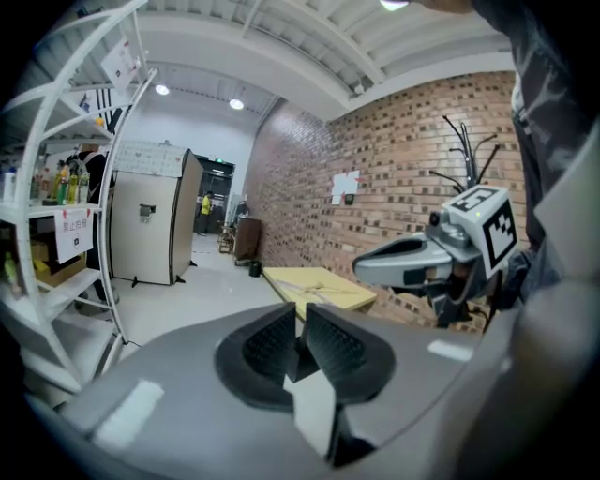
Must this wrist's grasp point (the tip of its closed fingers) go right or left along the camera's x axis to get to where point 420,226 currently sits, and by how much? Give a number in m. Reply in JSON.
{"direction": "right", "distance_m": 0.703}

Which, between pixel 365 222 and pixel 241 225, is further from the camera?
pixel 241 225

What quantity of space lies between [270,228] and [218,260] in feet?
4.746

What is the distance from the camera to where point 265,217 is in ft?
8.938

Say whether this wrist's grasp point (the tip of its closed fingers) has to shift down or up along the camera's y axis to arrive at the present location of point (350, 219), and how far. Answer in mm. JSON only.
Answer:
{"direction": "up", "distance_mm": 203}

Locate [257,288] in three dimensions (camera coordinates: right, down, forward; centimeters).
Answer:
(-69.2, 78.0, 205.0)

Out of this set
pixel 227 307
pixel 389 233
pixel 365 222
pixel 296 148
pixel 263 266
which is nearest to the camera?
pixel 389 233

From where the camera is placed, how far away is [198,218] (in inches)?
173.32

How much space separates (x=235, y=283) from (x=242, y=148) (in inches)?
206.74

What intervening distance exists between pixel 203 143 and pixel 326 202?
5582 millimetres

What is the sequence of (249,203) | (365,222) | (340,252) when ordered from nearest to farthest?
(365,222), (340,252), (249,203)

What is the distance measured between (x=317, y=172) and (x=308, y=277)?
118.7cm

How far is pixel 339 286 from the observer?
3.100 ft

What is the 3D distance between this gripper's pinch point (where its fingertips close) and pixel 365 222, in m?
1.049

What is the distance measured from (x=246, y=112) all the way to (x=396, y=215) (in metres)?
6.845

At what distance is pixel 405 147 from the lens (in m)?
0.773

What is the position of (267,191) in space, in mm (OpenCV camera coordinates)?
(-720, -953, 2812)

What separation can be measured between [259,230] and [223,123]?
4992mm

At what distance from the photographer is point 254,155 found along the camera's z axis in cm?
443.7

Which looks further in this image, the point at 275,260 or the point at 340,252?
the point at 275,260

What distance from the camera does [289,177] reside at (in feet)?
6.889

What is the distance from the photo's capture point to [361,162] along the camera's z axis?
108.1 centimetres

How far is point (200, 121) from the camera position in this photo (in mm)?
3659

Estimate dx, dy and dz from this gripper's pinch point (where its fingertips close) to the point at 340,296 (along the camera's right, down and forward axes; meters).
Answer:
(0.219, 0.298, 0.678)

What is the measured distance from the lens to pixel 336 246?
1247 millimetres

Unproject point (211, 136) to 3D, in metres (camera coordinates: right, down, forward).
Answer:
(-3.390, -3.779, 4.079)

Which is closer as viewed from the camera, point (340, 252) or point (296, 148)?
point (340, 252)
